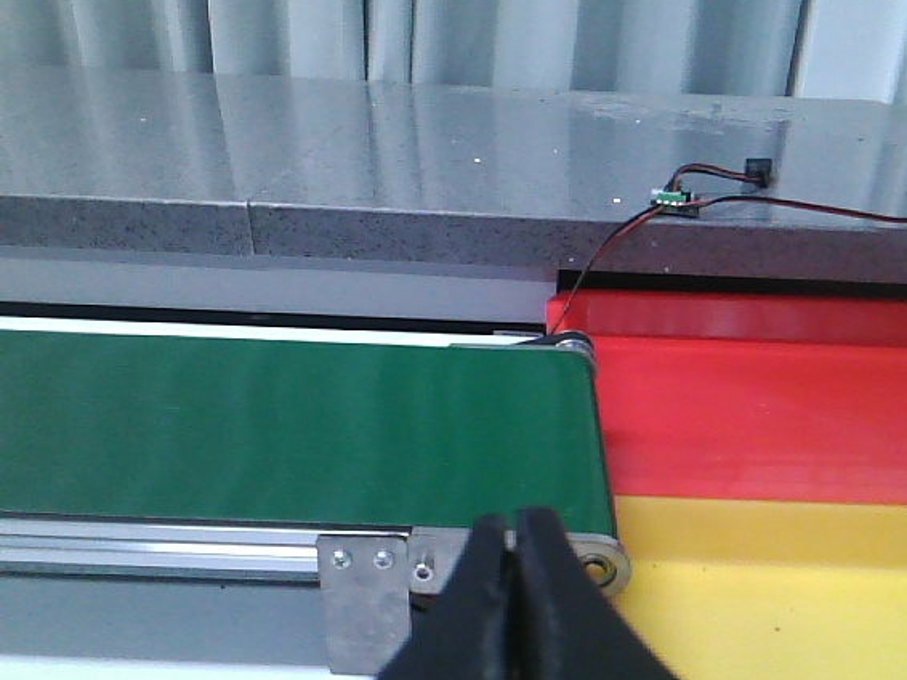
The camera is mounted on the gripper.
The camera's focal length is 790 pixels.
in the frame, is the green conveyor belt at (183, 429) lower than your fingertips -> No
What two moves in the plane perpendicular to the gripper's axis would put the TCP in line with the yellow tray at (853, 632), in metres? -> 0.14 m to the right / 0.16 m down
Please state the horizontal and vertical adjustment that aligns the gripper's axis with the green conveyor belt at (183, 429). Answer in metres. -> 0.15 m to the left / 0.08 m down
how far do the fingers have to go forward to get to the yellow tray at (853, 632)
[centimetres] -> 18 cm
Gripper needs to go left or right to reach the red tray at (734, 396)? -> Right
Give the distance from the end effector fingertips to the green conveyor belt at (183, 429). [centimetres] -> 27 cm
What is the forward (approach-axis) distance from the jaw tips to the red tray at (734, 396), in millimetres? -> 385 mm
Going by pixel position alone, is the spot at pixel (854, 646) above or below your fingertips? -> Below
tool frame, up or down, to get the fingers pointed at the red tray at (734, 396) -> Down
